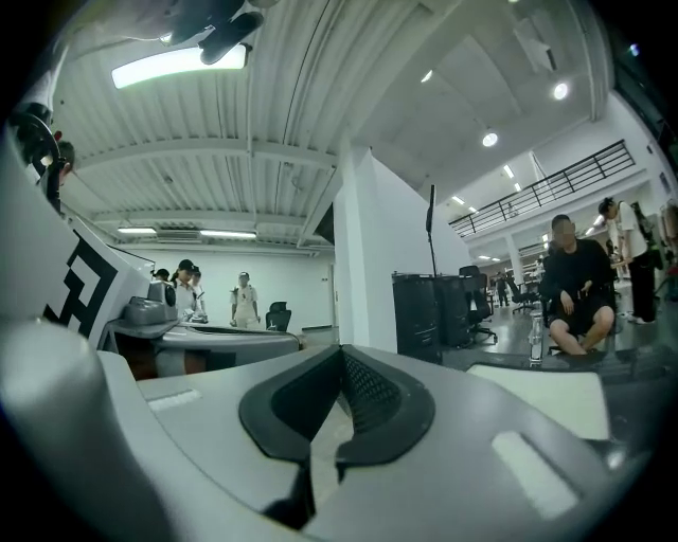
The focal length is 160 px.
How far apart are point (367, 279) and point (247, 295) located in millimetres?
2719

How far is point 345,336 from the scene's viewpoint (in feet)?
6.09

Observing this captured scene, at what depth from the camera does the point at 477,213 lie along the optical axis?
4.73 metres

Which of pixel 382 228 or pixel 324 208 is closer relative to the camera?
pixel 382 228

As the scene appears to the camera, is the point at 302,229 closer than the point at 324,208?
No

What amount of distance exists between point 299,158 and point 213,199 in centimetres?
189.9

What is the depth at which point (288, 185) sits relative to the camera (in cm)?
226.9

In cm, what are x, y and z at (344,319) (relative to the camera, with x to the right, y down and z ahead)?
(4.4, 62.2, 189.8)

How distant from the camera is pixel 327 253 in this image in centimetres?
466.9

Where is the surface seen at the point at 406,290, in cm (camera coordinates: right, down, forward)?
(58.4, 20.1, 137.1)

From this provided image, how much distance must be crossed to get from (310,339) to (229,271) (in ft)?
8.97

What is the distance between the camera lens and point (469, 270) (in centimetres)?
197.2

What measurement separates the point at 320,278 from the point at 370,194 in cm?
357.6

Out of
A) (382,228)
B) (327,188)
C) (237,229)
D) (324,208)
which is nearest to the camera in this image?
(382,228)

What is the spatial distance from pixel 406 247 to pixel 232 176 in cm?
284.1

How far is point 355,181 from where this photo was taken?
1212 mm

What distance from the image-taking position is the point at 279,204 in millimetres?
2743

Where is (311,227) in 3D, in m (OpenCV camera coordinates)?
(-0.596, -0.842, 3.180)

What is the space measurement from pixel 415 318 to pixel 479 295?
4.756 ft

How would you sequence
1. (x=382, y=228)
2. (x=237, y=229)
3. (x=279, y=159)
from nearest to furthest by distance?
1. (x=382, y=228)
2. (x=279, y=159)
3. (x=237, y=229)

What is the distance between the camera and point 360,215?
1147 mm

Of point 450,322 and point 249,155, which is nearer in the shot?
point 249,155

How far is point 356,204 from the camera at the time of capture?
1.18 m
